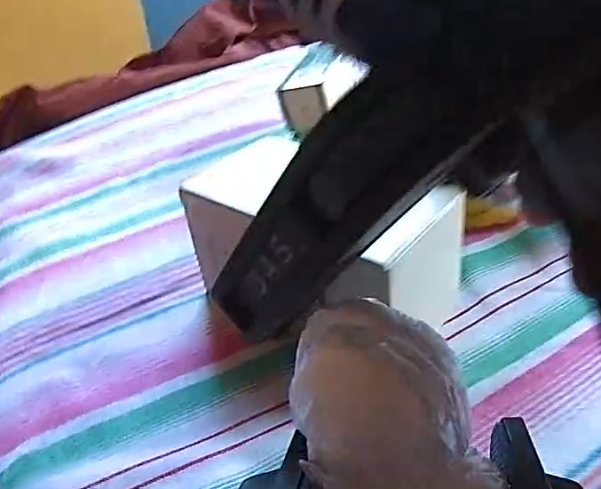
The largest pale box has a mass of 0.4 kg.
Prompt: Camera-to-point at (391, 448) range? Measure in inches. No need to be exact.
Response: 3 in or so.

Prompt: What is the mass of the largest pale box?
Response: The largest pale box has a mass of 0.4 kg.

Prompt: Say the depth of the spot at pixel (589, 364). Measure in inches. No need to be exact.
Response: Approximately 7 in.

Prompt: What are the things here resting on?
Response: A cloth-covered surface, possibly a bed

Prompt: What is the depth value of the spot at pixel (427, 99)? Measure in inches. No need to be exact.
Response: Somewhere near 3 in.

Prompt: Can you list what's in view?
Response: There are some pale boxes, a dark object reaching across the view, a dark reddish cloth, a patterned cloth, and a rounded brownish shape with black parts beside it at the bottom.

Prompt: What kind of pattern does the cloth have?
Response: Multicoloured stripes

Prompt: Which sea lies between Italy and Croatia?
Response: The Adriatic Sea lies between Italy and Croatia.

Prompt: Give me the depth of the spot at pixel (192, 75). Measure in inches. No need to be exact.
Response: It's 19 in away.

